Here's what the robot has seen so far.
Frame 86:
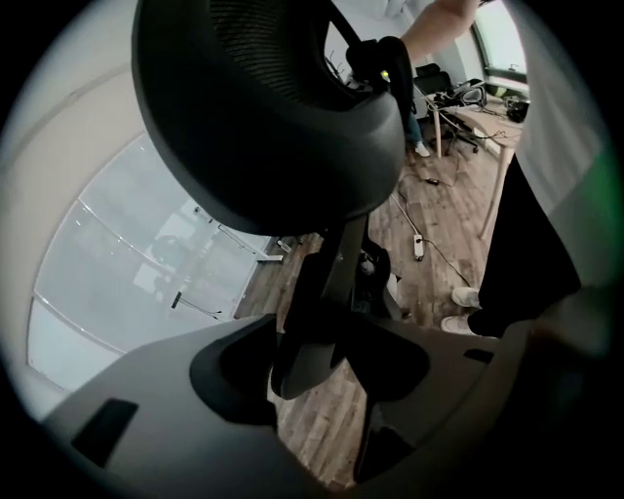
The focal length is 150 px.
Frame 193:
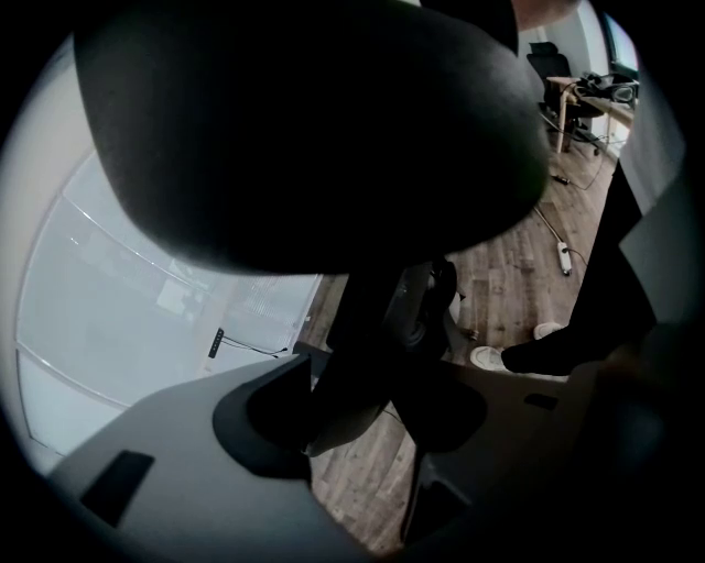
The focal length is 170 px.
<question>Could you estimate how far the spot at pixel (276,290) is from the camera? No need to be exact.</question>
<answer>1.5 m</answer>
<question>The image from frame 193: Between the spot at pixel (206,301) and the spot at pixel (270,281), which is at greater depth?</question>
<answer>the spot at pixel (270,281)</answer>
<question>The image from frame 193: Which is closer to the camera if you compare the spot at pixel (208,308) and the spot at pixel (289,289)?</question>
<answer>the spot at pixel (208,308)</answer>
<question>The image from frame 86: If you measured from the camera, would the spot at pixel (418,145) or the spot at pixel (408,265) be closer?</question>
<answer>the spot at pixel (408,265)</answer>
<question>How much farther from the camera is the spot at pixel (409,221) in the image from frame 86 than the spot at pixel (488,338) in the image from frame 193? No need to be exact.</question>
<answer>0.4 m</answer>
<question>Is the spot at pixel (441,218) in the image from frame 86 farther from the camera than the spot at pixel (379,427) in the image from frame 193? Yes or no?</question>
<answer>yes</answer>
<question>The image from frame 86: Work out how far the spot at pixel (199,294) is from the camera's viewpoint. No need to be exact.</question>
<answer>1.5 m</answer>
